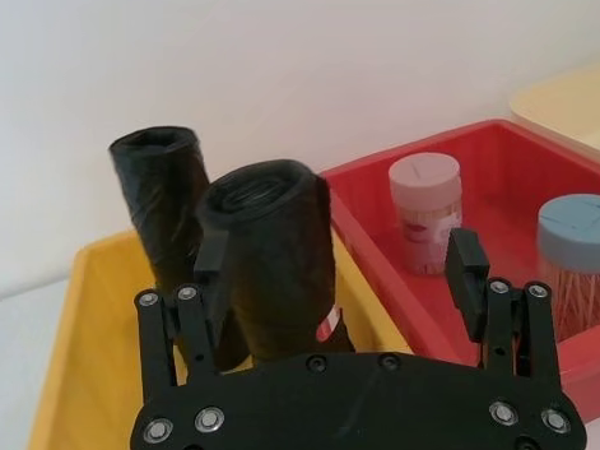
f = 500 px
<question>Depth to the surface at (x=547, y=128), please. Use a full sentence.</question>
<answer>The camera sees the surface at (x=547, y=128) at a depth of 430mm.</answer>
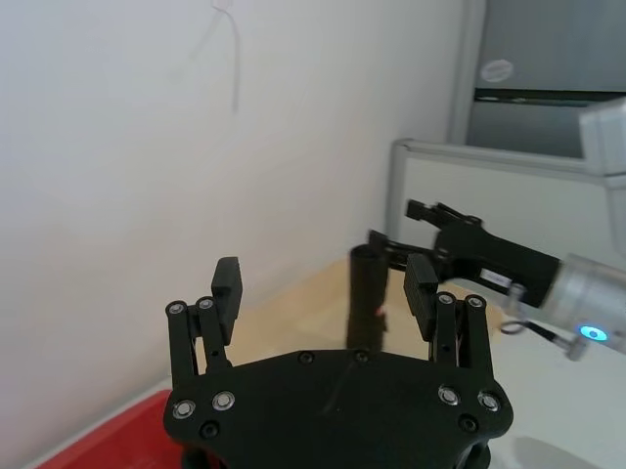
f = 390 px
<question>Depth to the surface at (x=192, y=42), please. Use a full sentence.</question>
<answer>The camera sees the surface at (x=192, y=42) at a depth of 406mm.</answer>
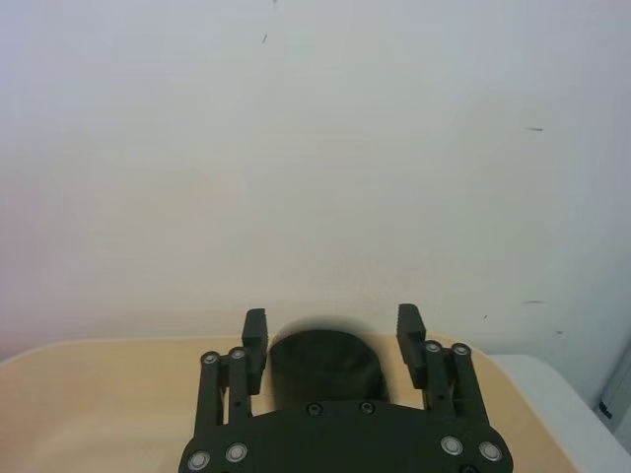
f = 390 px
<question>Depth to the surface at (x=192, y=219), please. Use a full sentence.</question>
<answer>The camera sees the surface at (x=192, y=219) at a depth of 323mm.</answer>
